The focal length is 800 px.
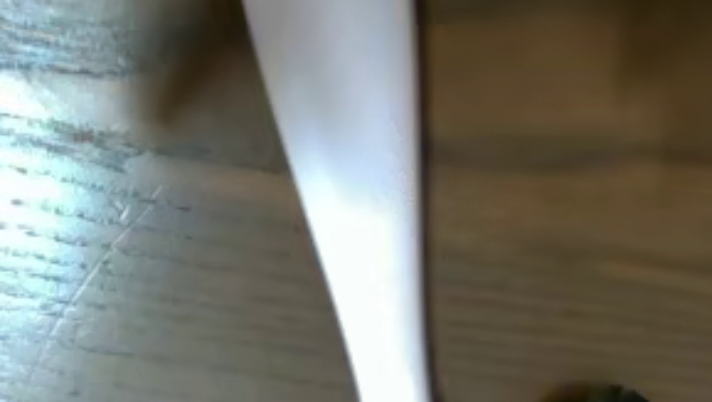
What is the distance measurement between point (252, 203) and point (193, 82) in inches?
0.89

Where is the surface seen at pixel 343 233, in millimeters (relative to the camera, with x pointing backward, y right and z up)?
(-130, -2, -5)

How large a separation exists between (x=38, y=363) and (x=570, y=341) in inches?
3.77

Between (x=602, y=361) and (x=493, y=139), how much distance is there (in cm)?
5.1

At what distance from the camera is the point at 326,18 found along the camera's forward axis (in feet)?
0.363

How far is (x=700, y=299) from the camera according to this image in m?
0.144

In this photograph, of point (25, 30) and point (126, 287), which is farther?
point (126, 287)

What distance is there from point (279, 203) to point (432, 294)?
0.104 feet

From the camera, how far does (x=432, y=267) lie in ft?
0.450

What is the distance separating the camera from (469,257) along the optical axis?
0.447 feet

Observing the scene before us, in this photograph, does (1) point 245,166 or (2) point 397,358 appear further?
(2) point 397,358

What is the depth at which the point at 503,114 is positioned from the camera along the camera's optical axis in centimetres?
12.3

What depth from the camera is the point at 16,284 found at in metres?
0.134

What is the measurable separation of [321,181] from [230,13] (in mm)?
30

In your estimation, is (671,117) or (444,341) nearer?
(671,117)

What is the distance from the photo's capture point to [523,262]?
0.138 metres

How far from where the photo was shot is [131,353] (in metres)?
0.143

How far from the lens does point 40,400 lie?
0.485 ft

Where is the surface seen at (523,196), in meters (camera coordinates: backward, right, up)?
(-0.131, 0.026, 0.001)

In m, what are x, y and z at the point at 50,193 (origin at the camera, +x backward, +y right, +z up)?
(-0.125, -0.049, 0.001)
